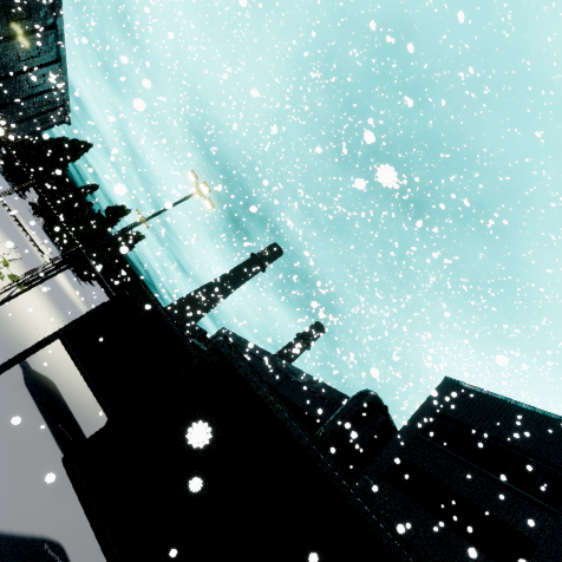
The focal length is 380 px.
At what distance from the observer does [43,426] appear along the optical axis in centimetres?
734

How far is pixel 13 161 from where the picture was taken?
66570mm

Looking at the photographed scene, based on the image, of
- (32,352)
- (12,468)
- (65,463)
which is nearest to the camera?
(32,352)

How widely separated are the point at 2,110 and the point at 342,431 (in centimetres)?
7316

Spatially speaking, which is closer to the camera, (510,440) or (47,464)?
(47,464)

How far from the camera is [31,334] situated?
14.7 meters

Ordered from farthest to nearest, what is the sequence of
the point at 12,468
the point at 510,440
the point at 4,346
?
the point at 510,440, the point at 4,346, the point at 12,468

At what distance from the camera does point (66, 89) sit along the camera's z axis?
211ft

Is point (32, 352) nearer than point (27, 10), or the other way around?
point (32, 352)

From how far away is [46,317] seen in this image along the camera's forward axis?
20.3m

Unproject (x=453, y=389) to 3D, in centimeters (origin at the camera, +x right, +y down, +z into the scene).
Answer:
(1009, 614, 2169)

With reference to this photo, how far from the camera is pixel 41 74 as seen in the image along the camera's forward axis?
5783 centimetres

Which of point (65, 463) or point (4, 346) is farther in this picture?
point (4, 346)

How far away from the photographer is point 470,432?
19122 mm

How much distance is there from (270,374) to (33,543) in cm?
2774

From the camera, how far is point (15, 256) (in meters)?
21.5

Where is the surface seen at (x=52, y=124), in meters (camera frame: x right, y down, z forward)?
(-47.78, -33.44, 80.84)

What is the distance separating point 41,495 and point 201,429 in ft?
23.6

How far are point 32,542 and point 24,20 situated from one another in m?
55.7

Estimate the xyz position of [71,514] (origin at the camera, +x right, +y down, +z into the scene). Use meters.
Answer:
(-4.38, 4.89, 8.68)

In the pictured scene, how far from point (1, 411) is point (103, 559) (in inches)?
151

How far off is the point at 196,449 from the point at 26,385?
26.4 feet

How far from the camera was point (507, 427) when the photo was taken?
18.2 metres
